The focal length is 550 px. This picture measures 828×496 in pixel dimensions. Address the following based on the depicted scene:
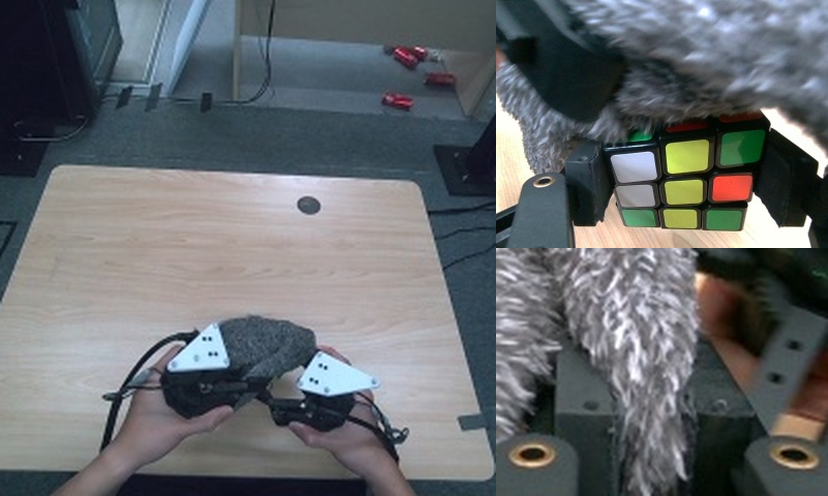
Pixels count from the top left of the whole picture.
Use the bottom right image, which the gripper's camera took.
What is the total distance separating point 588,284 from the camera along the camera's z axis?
0.308ft

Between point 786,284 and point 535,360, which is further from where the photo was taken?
point 786,284

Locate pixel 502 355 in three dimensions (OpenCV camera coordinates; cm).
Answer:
(-2.8, -0.3, 9.2)

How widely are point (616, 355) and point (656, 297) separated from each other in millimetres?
13

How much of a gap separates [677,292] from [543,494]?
0.045 meters

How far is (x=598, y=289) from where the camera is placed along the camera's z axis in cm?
9.2

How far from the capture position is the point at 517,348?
93 mm

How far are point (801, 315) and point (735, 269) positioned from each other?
0.025m

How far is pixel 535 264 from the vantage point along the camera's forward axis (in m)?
0.109

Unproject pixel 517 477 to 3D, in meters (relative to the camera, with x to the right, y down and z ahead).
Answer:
(-0.018, 0.013, 0.067)

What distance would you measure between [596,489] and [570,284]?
3.7 cm

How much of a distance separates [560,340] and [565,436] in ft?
0.074

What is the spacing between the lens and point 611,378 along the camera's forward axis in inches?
3.38

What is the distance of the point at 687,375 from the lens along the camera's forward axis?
89mm

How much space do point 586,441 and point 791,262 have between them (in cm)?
8.7

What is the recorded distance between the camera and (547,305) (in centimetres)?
10.0

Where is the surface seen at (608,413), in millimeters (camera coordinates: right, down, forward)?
(-8, 6, 79)

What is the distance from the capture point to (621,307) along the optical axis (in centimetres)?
9.0

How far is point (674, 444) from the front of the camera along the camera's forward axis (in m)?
0.084
